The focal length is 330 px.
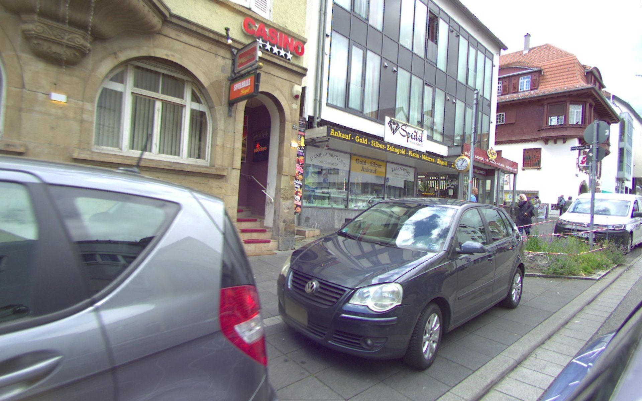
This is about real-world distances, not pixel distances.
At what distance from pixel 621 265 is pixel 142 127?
10733 mm

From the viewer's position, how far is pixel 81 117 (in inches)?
199

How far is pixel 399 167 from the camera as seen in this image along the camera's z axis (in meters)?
15.5

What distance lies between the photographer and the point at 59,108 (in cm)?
488

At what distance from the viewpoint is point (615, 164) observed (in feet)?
115

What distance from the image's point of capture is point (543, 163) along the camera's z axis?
1047 inches

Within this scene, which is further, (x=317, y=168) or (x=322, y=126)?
(x=317, y=168)

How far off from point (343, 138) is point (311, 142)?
43.2 inches

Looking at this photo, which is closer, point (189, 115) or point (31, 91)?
point (31, 91)

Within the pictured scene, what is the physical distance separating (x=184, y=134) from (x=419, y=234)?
4633mm

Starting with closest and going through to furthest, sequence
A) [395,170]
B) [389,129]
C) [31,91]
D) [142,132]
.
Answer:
1. [31,91]
2. [142,132]
3. [389,129]
4. [395,170]

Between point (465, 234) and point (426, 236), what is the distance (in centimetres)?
54

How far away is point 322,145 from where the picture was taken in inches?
468

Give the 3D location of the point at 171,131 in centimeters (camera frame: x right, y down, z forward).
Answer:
(-292, -127, 667)

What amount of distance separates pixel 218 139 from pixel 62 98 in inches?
96.3

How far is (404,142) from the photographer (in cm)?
1351

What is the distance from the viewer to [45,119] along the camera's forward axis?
15.7ft

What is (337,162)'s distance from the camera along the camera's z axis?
1281cm

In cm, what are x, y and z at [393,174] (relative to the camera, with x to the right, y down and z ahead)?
(351, -95, 1519)

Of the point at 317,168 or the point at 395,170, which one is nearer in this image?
the point at 317,168

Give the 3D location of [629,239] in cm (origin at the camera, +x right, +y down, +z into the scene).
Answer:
(872, 115, 926)

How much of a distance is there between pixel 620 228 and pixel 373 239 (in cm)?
928

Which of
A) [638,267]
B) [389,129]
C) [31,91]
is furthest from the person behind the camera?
[389,129]
